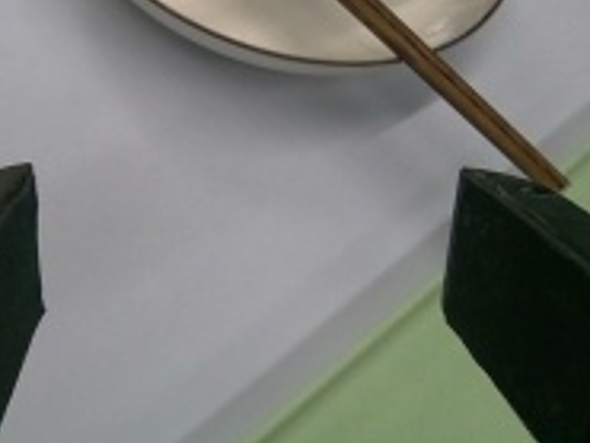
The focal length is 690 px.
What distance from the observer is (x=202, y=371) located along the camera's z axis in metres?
0.201

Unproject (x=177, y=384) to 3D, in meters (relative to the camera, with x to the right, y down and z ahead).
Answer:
(-0.034, 0.047, 0.197)

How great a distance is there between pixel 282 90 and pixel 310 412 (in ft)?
0.381

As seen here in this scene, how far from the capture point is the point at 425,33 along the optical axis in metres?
0.269

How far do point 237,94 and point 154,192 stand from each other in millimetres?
52

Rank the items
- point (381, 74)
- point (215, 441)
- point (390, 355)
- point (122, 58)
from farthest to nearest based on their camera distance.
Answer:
point (381, 74) > point (122, 58) > point (390, 355) > point (215, 441)

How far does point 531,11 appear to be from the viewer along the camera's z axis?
0.317m

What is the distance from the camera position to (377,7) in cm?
23.8

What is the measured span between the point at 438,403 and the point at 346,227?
6.2cm

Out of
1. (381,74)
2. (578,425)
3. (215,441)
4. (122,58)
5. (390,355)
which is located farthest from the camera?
(381,74)

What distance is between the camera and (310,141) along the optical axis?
0.249 metres

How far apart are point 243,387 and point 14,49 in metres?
0.140

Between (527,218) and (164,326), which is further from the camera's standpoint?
(164,326)

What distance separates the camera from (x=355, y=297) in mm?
227

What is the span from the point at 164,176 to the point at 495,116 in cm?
11.3

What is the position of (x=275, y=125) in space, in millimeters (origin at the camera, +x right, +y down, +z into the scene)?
(-8, -34, 248)

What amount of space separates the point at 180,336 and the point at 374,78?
0.129 metres

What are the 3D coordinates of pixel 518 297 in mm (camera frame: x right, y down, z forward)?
(28, 10, 96)

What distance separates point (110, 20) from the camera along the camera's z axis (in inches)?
9.74

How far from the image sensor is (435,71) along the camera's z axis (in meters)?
0.239

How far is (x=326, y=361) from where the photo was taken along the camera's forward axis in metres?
0.216

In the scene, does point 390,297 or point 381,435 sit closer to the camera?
point 381,435

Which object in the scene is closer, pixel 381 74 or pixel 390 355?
pixel 390 355
